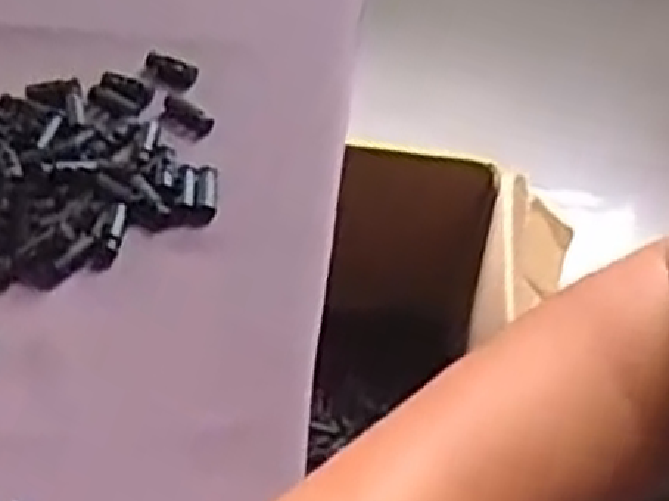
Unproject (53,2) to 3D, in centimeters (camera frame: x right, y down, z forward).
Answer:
(-12.8, -11.4, 53.4)

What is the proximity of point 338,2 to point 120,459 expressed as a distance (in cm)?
27.2

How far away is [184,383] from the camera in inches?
16.85

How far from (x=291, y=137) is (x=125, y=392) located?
0.14m

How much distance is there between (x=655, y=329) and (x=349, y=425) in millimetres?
635

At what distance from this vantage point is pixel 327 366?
3.218ft

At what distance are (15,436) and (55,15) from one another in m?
0.22

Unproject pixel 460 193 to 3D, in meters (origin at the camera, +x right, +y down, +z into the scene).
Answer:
(0.105, -0.047, 0.990)

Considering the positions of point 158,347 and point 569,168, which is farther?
point 569,168

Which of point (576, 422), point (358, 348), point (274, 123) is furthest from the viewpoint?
point (358, 348)

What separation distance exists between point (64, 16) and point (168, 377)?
0.659 ft

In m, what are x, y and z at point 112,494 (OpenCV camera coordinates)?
(-0.076, 0.084, 0.395)

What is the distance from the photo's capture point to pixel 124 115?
20.26 inches

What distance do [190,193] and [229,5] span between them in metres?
0.12

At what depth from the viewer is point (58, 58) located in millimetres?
538

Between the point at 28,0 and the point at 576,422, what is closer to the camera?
the point at 576,422

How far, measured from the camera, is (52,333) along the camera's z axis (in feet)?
1.42

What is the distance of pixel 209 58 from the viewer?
0.55 metres

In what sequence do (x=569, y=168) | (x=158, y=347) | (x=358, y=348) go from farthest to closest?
(x=569, y=168) > (x=358, y=348) > (x=158, y=347)

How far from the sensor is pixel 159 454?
0.41m

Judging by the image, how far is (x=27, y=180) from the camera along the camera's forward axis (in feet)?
1.54

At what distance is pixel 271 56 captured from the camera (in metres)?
0.55

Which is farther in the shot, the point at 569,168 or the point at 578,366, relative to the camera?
the point at 569,168
